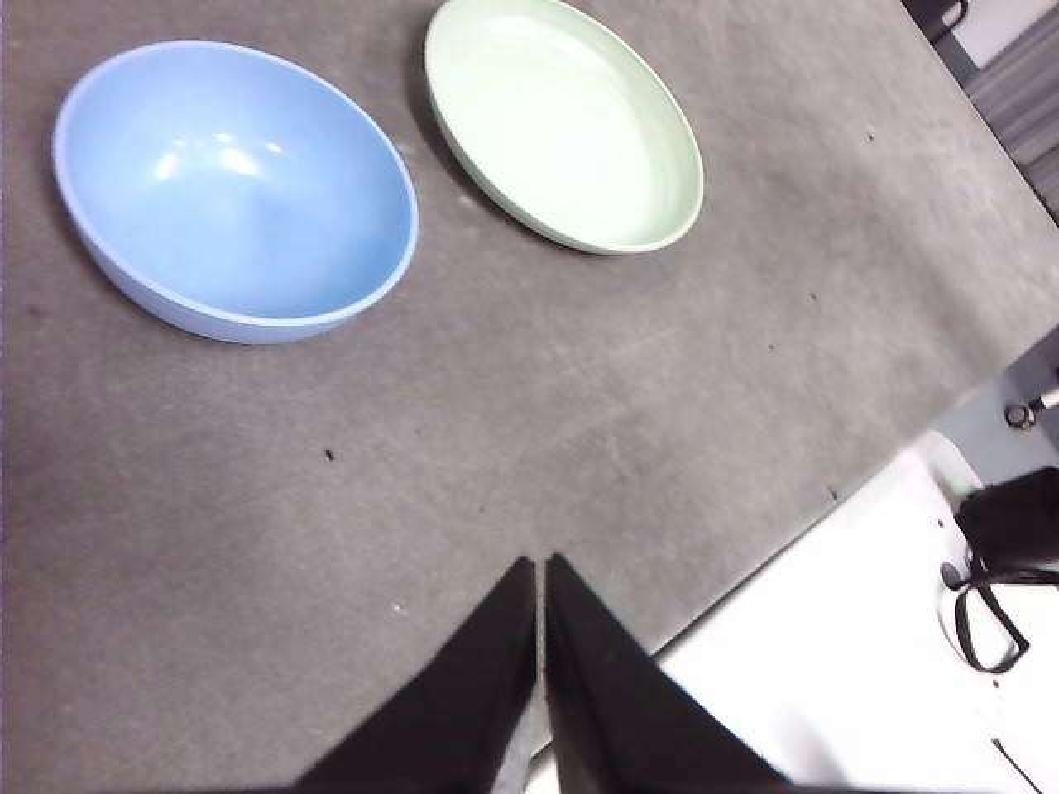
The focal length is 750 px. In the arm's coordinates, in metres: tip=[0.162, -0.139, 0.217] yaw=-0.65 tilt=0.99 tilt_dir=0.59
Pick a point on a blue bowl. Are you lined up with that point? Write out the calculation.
Blue bowl: pixel (240, 199)
Spot straight below the gripper: (301, 740)
Gap right in the image ≈ -0.069 m
Gap up in the image ≈ 0.223 m
Image right, in the arm's axes = (cos(yaw), sin(yaw)) = (cos(-0.65), sin(-0.65)) = (0.796, -0.605)
Image up, in the arm's axes = (-sin(yaw), cos(yaw)) = (0.605, 0.796)
Move = gap right × image right + gap up × image up = -0.069 × (0.796, -0.605) + 0.223 × (0.605, 0.796) = (0.080, 0.219) m
Goal = tip + move = (0.162, -0.139) + (0.080, 0.219) = (0.242, 0.080) m
Distance to move = √(0.080² + 0.219²) = 0.233 m
Lined up (within 0.02 m)? 0.233 ≥ 0.02, so no
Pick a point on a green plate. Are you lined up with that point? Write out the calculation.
Green plate: pixel (556, 116)
Spot straight below the gripper: (301, 740)
Gap right in the image ≈ 0.100 m
Gap up in the image ≈ 0.381 m
Image right, in the arm's axes = (cos(yaw), sin(yaw)) = (cos(-0.65), sin(-0.65)) = (0.796, -0.605)
Image up, in the arm's axes = (-sin(yaw), cos(yaw)) = (0.605, 0.796)
Move = gap right × image right + gap up × image up = 0.100 × (0.796, -0.605) + 0.381 × (0.605, 0.796) = (0.310, 0.243) m
Goal = tip + move = (0.162, -0.139) + (0.310, 0.243) = (0.472, 0.104) m
Distance to move = √(0.310² + 0.243²) = 0.394 m
Lined up (within 0.02 m)? 0.394 ≥ 0.02, so no
